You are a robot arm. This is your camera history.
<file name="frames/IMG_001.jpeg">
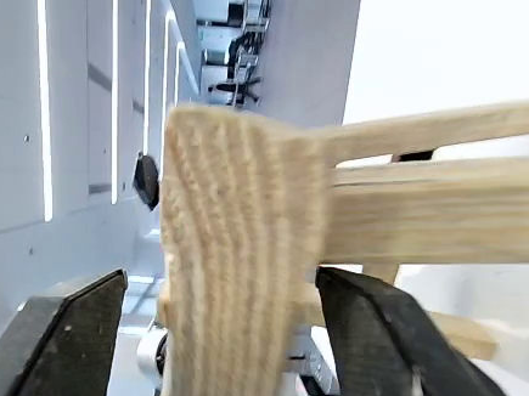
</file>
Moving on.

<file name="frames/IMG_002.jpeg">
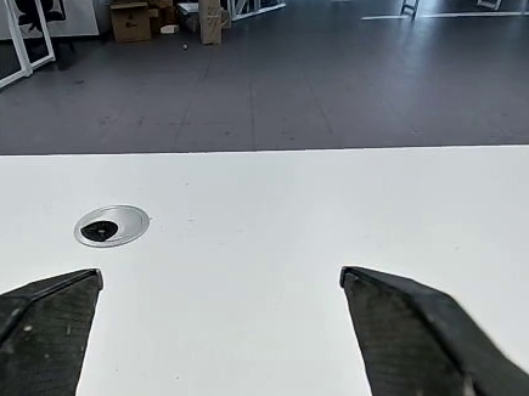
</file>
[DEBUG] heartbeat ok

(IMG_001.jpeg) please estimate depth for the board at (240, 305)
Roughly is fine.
88 mm
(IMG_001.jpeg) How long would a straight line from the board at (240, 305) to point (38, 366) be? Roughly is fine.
47 mm
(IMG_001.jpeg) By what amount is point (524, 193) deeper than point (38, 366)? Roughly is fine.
50 mm
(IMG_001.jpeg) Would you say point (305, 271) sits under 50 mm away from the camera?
no
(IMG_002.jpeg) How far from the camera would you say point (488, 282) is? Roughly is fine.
254 mm
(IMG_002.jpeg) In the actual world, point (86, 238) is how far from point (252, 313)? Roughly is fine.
150 mm
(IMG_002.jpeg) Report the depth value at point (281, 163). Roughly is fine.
390 mm
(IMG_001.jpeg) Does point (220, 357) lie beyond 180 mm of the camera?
no
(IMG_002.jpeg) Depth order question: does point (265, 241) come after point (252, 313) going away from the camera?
yes
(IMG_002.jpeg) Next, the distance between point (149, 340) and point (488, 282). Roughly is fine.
221 mm
